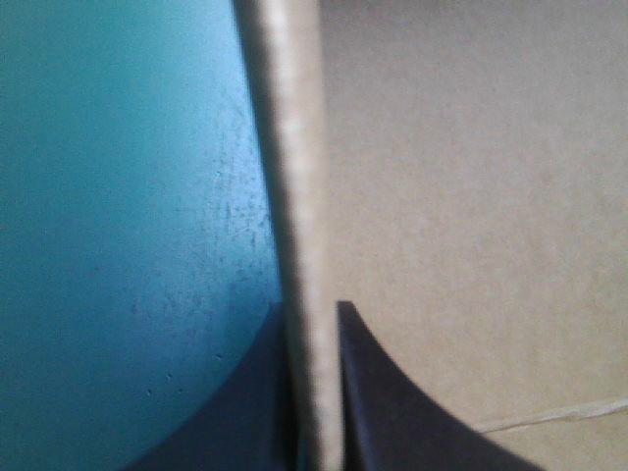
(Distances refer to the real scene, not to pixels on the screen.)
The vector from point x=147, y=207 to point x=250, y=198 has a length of 6.8 cm.
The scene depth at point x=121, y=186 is 32.4 cm.
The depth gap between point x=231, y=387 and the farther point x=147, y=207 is 24.2 cm.
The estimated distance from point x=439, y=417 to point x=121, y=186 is 29.5 cm.
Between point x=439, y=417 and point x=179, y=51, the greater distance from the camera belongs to point x=179, y=51.
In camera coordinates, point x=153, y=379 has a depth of 29.2 cm.
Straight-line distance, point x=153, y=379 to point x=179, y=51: 23.0 cm.
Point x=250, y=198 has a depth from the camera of 33.9 cm.
